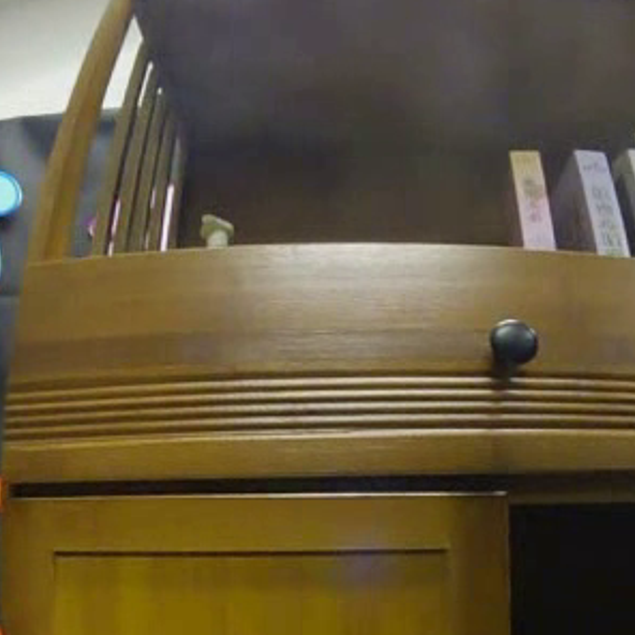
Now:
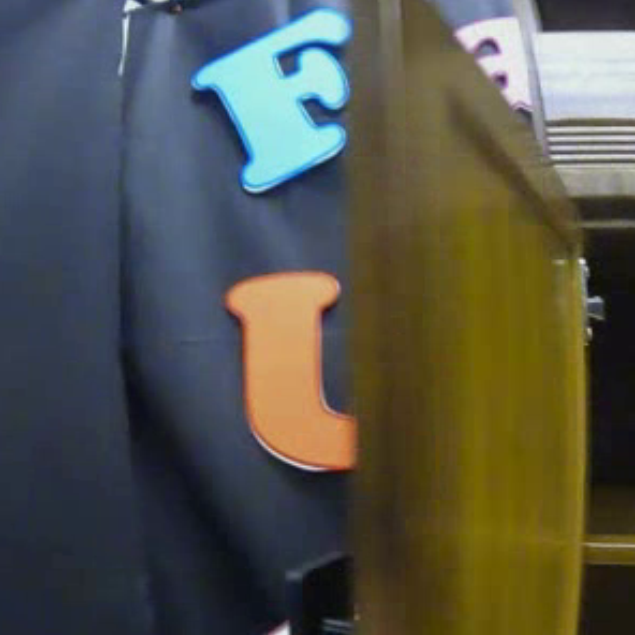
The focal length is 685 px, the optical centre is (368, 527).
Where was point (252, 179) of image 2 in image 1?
out of view
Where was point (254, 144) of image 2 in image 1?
out of view
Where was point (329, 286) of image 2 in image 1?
out of view
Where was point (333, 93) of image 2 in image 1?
out of view
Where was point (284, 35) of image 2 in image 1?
out of view
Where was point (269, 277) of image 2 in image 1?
out of view
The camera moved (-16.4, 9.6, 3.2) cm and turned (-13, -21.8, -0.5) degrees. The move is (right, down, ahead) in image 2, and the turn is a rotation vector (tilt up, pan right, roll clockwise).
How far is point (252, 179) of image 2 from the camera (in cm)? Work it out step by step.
Match in image 1: out of view, so can't triangulate
Depth: about 78.2 cm
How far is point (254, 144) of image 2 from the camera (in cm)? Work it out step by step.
Match in image 1: out of view, so can't triangulate
Depth: about 76.8 cm
